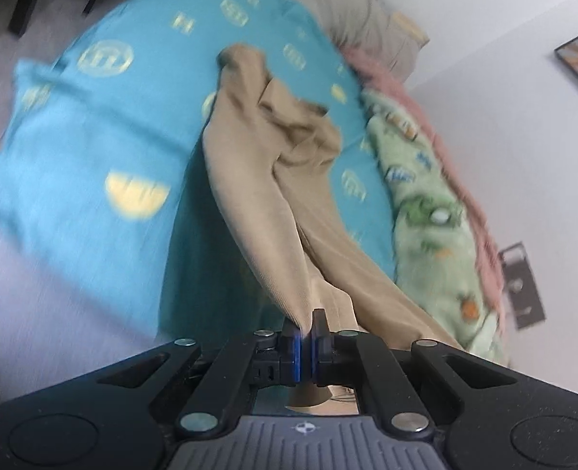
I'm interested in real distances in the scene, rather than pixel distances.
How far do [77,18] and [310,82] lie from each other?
0.781m

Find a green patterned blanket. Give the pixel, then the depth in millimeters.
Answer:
(427, 203), 828 millimeters

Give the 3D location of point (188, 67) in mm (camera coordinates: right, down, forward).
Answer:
(-158, -257, 498)

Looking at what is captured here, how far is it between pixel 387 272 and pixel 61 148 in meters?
0.620

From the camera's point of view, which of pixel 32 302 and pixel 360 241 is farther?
pixel 360 241

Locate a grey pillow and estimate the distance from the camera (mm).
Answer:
[342,1], 993 mm

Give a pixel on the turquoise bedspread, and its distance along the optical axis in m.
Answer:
(100, 126), 0.343 m

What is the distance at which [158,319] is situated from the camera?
1.016ft

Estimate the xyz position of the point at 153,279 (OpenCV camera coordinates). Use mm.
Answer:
(-127, 41, 318)

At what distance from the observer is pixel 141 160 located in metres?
0.364

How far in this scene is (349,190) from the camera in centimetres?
75.9

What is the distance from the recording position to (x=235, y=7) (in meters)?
0.709

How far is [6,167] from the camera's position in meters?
0.254

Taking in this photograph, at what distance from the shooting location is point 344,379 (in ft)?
0.342

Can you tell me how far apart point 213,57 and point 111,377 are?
0.602 m

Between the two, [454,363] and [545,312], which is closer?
[454,363]

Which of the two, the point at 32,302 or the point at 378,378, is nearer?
the point at 378,378

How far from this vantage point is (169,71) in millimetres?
464

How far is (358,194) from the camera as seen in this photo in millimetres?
785

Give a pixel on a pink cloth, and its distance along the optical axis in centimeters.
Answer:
(399, 87), 106.0 centimeters

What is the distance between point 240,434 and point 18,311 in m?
0.263

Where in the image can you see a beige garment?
(264, 146)
